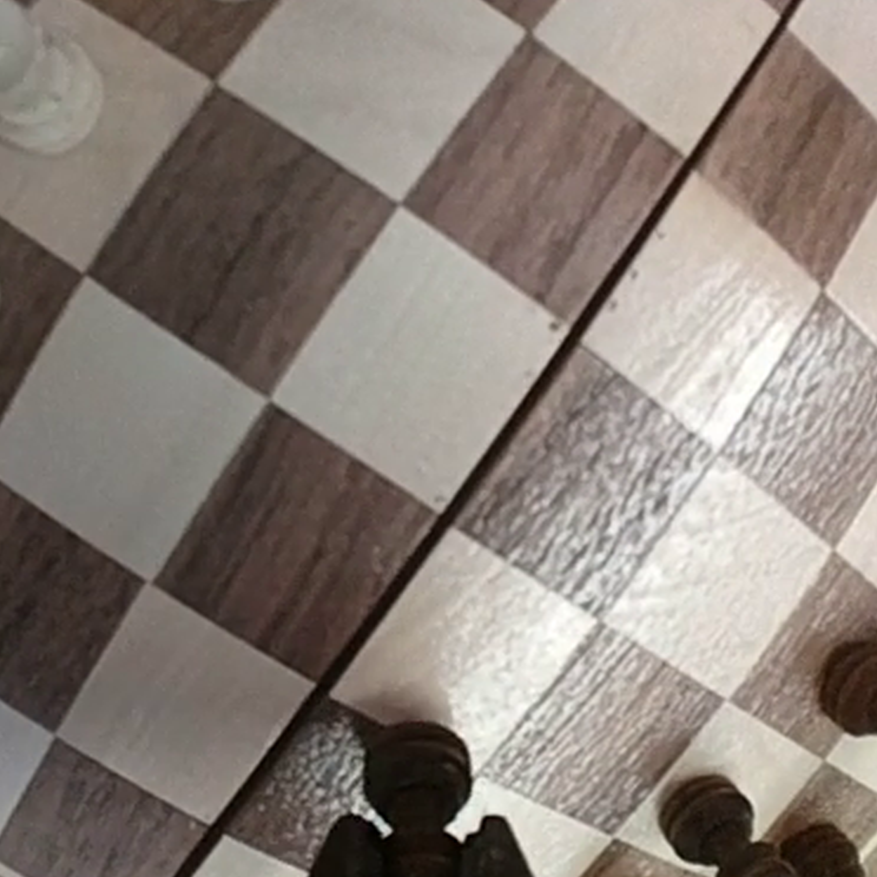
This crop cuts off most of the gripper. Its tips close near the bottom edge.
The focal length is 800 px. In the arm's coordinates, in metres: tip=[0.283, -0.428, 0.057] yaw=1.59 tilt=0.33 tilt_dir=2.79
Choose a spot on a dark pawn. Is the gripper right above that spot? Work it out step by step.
Dark pawn: pixel (418, 776)
Going straight down, the gripper lands at: (420, 850)
Offset right in the picture ≈ 0.000 m
Offset up in the picture ≈ 0.008 m
Picture right, in the arm's axes = (cos(yaw), sin(yaw)) = (cos(1.59), sin(1.59)) = (-0.019, 1.000)
Picture up, in the arm's axes = (-sin(yaw), cos(yaw)) = (-1.000, -0.019)
Move = offset right × picture right + offset up × picture up = 0.000 × (-0.019, 1.000) + 0.008 × (-1.000, -0.019) = (-0.008, 0.000) m
Target = tip + move = (0.283, -0.428) + (-0.008, 0.000) = (0.275, -0.428) m
Distance to move = √((-0.008)² + 0.000²) = 0.008 m
Lined up (within 0.02 m)? 0.008 < 0.02, so yes
